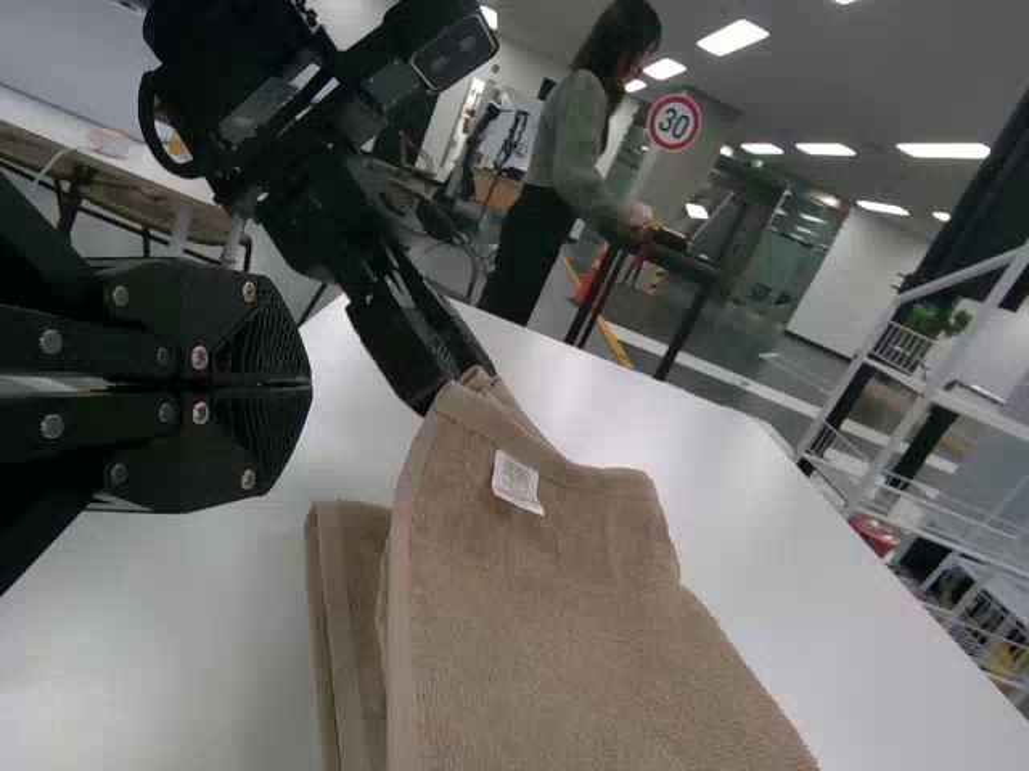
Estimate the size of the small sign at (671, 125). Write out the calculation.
Actual span ≈ 43.0 cm
Endpoints: (655, 142), (695, 102)
Span in pixels = sqrt((695 - 655)^2 + (142 - 102)^2) = 57 px
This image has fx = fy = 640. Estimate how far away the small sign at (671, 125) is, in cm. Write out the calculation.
Depth = focal length * actual span / span in pixels = 640 * 43.0 / 57 = 482.8 cm
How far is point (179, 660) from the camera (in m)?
0.232
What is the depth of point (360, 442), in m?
0.433
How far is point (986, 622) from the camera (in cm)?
183.7
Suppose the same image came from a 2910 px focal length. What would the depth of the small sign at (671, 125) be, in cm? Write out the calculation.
Depth = focal length * actual span / span in pixels = 2910 * 43.0 / 57 = 2195.3 cm
